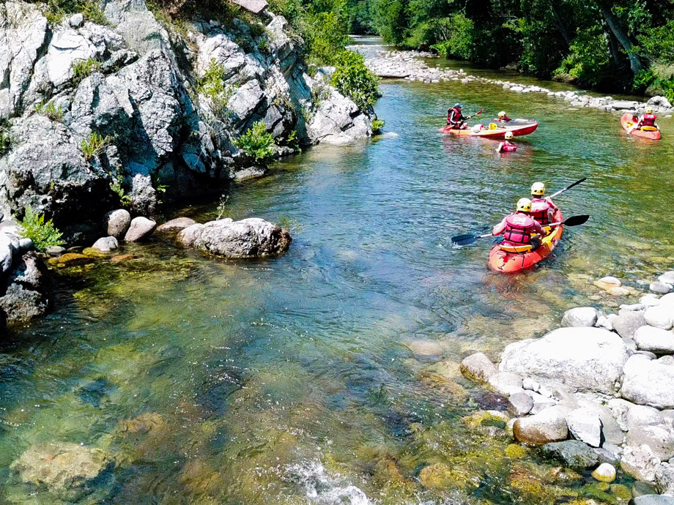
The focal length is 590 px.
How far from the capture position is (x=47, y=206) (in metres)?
11.9

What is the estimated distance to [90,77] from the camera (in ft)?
45.5

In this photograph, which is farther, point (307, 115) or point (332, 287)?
point (307, 115)

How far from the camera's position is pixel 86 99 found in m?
13.5

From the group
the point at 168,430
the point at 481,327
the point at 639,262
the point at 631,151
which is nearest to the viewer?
the point at 168,430

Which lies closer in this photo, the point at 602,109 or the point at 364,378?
the point at 364,378

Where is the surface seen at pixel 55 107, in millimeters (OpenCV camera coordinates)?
(-6344, -3258, 13282)

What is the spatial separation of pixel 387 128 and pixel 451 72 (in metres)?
20.8

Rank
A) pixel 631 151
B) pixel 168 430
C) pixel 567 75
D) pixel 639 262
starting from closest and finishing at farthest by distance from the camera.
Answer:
1. pixel 168 430
2. pixel 639 262
3. pixel 631 151
4. pixel 567 75

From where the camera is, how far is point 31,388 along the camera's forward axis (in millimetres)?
7630

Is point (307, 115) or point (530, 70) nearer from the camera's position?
point (307, 115)

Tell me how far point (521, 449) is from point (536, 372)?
139 centimetres

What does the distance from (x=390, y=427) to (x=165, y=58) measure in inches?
478

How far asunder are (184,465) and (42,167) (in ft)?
26.7

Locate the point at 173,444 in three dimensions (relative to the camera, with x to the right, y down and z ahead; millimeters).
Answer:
(-1854, 2177, 6694)

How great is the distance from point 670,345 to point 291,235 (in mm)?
7695

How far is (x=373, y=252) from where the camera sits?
12269mm

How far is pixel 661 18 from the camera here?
1175 inches

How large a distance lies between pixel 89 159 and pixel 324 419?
8.70 metres

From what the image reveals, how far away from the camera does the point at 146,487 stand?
611 cm

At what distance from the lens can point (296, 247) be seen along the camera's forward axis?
12.5 meters

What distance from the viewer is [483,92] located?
3327cm

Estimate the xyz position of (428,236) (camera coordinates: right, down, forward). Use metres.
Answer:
(2.01, -0.36, 13.11)
